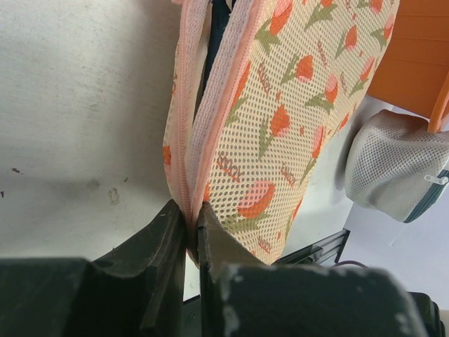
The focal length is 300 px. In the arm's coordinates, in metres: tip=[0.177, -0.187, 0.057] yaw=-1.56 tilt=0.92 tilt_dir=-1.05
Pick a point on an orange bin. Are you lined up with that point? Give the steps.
Orange bin: at (443, 27)
Going straight down, the gripper lands at: (129, 174)
Error right in the picture: about 0.386 m
Error up in the picture: about 0.071 m
Picture right, in the arm's axes = (cos(yaw), sin(yaw)) = (cos(-1.56), sin(-1.56)) = (0.011, -1.000)
Picture up, in the arm's axes = (-sin(yaw), cos(yaw)) = (1.000, 0.011)
Move = error right * picture right + error up * picture up = 0.386 * (0.011, -1.000) + 0.071 * (1.000, 0.011) = (0.075, -0.385) m
Goal = tip + move = (0.177, -0.187) + (0.075, -0.385) = (0.252, -0.572) m
Length of the move = sqrt(0.075^2 + (-0.385)^2) = 0.392 m
Lined up (within 0.02 m)? 0.392 >= 0.02, so no
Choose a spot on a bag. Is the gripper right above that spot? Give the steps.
Bag: at (406, 161)
Going straight down, the gripper lands at: (129, 174)
Error right in the picture: about 0.390 m
Error up in the picture: about -0.100 m, ignoring height (the point only appears above the landing spot because of the viewpoint)
Picture right, in the arm's axes = (cos(yaw), sin(yaw)) = (cos(-1.56), sin(-1.56)) = (0.011, -1.000)
Picture up, in the arm's axes = (-sin(yaw), cos(yaw)) = (1.000, 0.011)
Move = error right * picture right + error up * picture up = 0.390 * (0.011, -1.000) + (-0.100) * (1.000, 0.011) = (-0.096, -0.391) m
Goal = tip + move = (0.177, -0.187) + (-0.096, -0.391) = (0.081, -0.578) m
Length of the move = sqrt((-0.096)^2 + (-0.391)^2) = 0.403 m
Lined up (within 0.02 m)? 0.403 >= 0.02, so no
